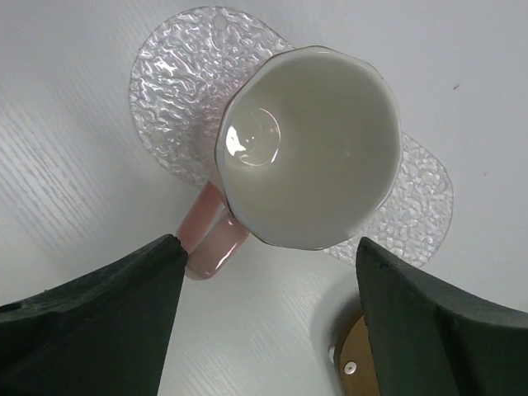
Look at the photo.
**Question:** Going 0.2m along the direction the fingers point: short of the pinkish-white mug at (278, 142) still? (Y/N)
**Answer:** N

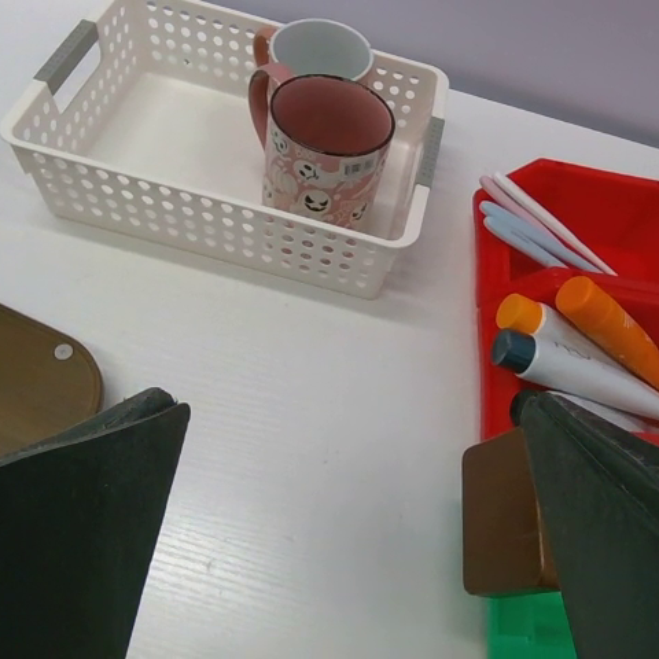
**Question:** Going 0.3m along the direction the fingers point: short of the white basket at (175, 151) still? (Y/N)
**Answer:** Y

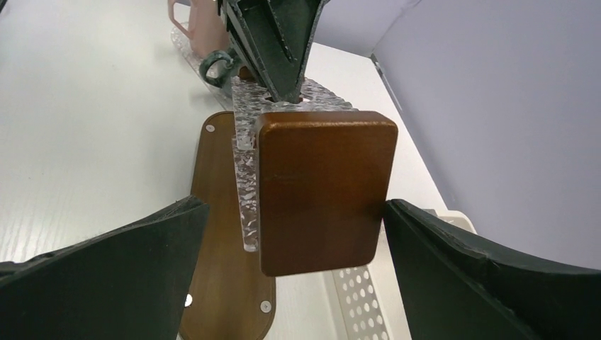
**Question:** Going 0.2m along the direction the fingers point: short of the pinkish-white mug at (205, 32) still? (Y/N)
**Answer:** Y

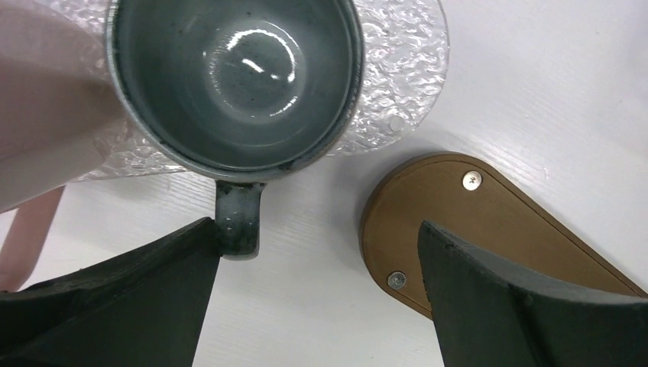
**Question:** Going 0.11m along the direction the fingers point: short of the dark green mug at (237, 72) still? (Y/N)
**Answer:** N

